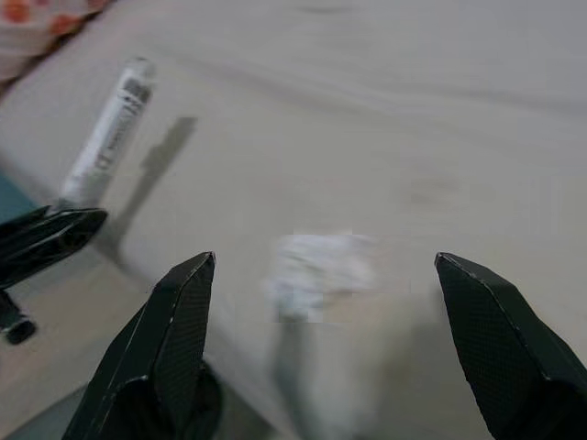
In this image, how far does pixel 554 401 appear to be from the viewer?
6.6 centimetres

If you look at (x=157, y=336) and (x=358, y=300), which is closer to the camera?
(x=157, y=336)

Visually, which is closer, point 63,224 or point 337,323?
point 337,323

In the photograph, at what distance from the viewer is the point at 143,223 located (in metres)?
0.25

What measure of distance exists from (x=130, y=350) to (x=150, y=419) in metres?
0.01

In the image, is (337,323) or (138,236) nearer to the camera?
(337,323)

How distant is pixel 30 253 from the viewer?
210 millimetres

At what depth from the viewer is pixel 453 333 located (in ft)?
0.32

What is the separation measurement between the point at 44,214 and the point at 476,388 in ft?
0.79

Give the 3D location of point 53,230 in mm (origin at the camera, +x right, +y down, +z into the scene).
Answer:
(-142, 9, 217)

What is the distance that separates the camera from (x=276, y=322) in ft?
0.56

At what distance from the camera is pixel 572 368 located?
6.7 cm

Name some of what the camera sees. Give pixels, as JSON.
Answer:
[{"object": "small crumpled white tissue", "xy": [315, 267]}]

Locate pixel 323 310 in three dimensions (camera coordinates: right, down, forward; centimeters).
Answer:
(1.3, 4.2, 16.3)

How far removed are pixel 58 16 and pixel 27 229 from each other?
477mm

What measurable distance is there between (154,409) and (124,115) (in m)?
0.23

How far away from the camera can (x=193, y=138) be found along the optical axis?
28.5 centimetres

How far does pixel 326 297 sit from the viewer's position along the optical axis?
0.17 metres
